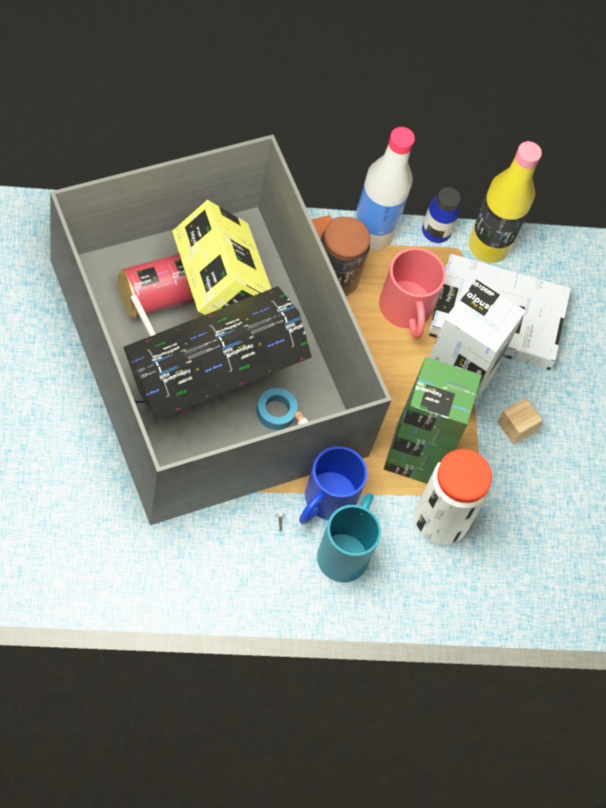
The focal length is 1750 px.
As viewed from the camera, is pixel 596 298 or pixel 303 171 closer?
pixel 596 298

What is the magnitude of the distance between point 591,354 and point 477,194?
91.4cm

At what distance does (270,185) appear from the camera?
7.602 ft

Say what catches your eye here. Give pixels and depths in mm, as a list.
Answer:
- mug [412,289]: 2376 mm
- cube [519,420]: 2271 mm

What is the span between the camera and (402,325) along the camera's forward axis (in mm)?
2347

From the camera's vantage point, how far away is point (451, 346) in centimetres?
217.9

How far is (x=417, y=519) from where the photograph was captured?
2.210 metres

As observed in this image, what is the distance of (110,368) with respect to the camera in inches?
83.96

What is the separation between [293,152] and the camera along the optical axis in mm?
3213

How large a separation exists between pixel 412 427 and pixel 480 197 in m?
1.182

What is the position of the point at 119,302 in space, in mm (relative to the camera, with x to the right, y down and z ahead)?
(-243, -134, 2310)

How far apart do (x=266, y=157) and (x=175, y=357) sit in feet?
1.181

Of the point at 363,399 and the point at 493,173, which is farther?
the point at 493,173

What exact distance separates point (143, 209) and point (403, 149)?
0.354 meters

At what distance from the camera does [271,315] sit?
82.87 inches

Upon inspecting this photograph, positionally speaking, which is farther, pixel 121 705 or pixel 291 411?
pixel 291 411

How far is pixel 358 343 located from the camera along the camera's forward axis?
2154 mm

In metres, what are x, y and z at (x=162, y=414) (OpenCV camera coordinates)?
(-0.169, 0.013, 2.097)
